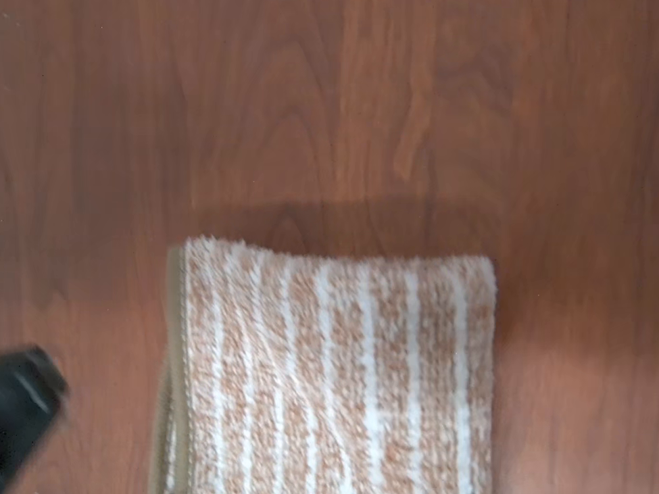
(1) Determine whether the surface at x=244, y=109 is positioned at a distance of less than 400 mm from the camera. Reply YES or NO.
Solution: YES
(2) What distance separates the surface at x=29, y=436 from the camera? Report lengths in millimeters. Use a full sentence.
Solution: Measured from the camera, the surface at x=29, y=436 is 94 mm away.
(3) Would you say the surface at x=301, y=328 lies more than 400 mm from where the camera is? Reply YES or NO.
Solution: NO
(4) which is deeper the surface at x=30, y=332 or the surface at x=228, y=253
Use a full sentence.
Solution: Of the surface at x=30, y=332 and the surface at x=228, y=253, the one with the larger depth is the surface at x=30, y=332.
